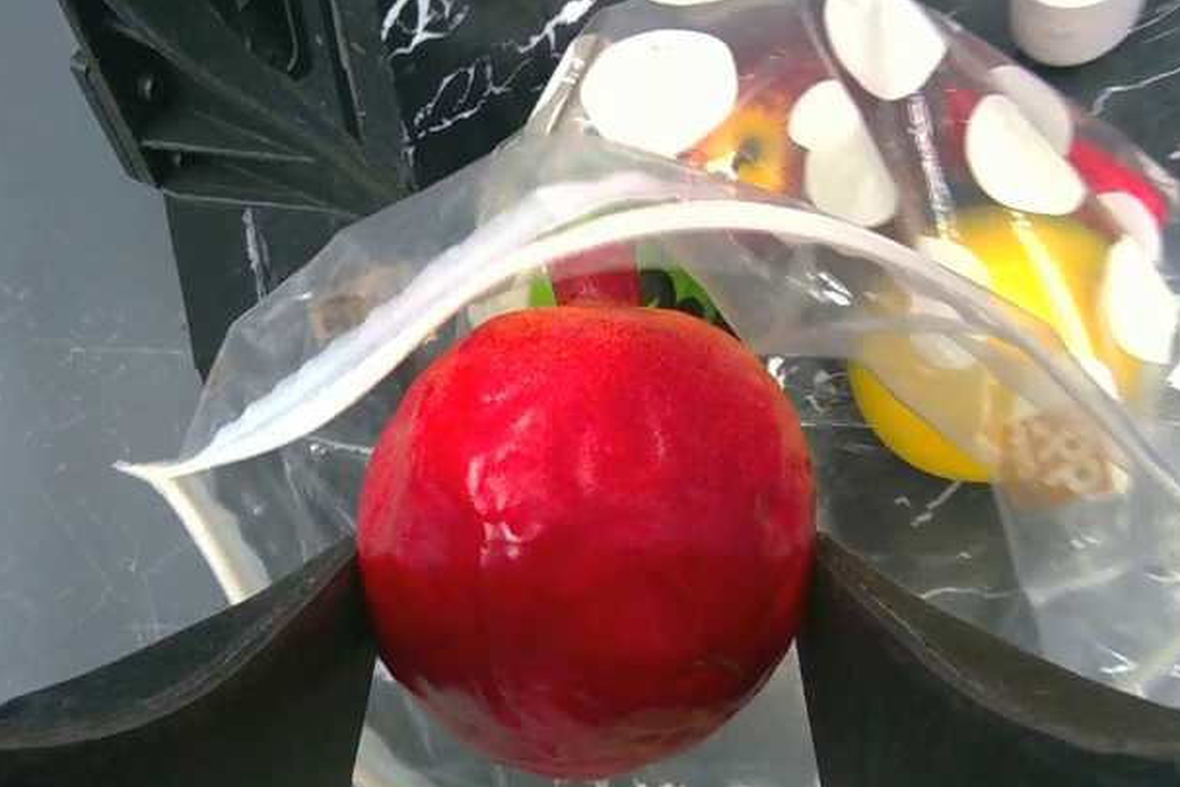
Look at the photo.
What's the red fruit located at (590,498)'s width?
6.6cm.
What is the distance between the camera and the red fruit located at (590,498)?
10.6cm.
